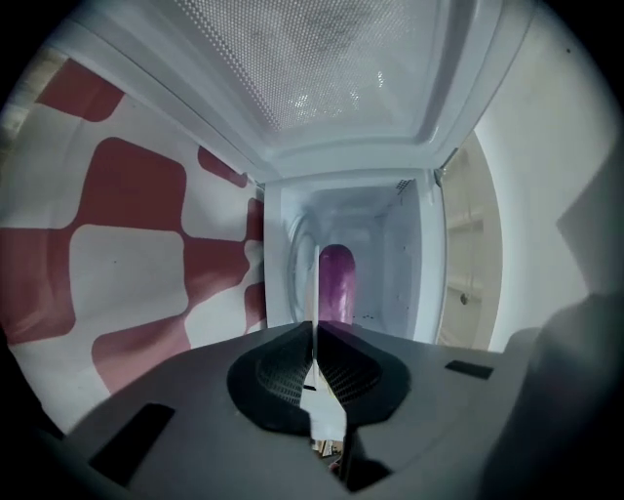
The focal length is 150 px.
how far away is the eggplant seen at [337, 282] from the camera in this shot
approx. 0.141 meters
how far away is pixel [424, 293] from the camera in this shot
approx. 0.149 meters
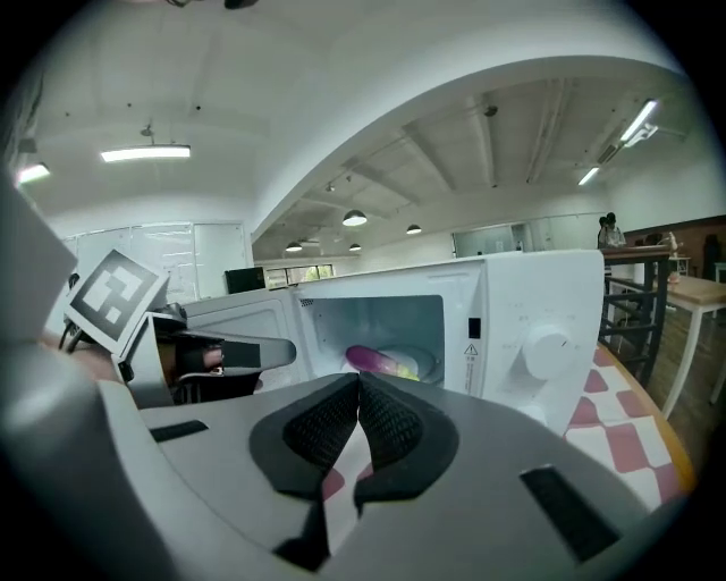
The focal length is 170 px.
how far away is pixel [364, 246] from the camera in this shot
approx. 6.888 meters
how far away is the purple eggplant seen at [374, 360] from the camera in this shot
approx. 0.306 meters
